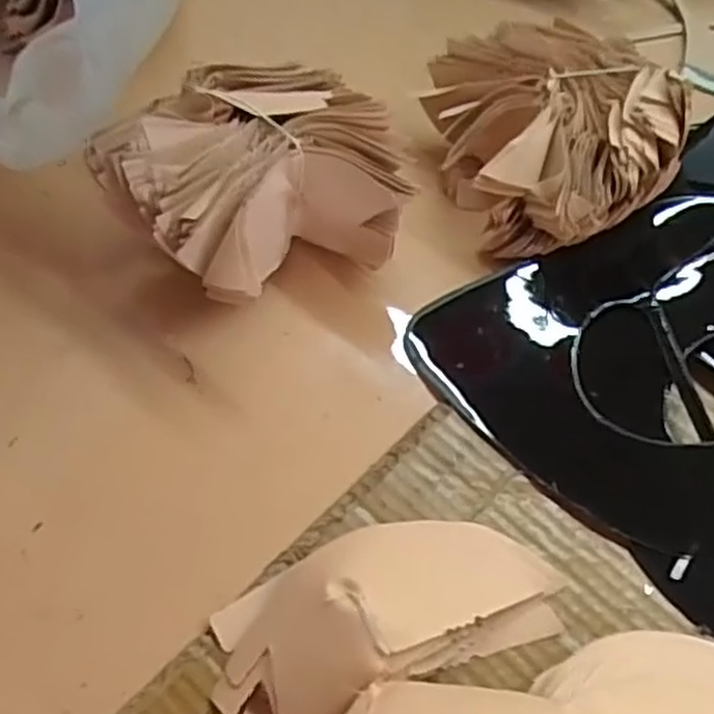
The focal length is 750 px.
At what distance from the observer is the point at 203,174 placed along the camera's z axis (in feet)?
1.258

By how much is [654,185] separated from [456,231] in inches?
4.76

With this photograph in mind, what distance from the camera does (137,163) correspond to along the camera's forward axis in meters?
0.368

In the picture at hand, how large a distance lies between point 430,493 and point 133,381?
0.567ft

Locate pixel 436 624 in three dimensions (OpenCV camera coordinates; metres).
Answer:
(0.035, 0.117, 0.330)

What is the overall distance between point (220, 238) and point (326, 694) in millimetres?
221

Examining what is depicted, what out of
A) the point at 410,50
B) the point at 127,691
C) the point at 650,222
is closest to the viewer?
the point at 127,691

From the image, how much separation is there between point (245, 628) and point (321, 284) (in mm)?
201

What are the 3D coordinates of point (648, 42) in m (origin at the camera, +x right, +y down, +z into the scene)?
(0.225, -0.243, 0.580)

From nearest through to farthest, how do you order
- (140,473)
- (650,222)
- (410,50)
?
(140,473)
(650,222)
(410,50)

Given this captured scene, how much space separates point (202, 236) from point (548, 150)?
20.7 cm

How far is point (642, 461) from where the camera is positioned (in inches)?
15.55

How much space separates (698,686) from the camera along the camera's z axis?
31.7 centimetres

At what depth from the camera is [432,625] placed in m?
0.329

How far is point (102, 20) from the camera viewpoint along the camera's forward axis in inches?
14.40

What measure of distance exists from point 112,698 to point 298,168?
11.06 inches

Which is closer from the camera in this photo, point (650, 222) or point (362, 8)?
point (650, 222)

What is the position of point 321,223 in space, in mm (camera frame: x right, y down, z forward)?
(-21, -79, 446)

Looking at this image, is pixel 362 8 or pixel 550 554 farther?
pixel 362 8

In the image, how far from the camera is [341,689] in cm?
31.3

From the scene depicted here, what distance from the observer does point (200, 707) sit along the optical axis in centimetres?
33.4

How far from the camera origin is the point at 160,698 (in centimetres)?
33.7

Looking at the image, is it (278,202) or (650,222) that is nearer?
(278,202)
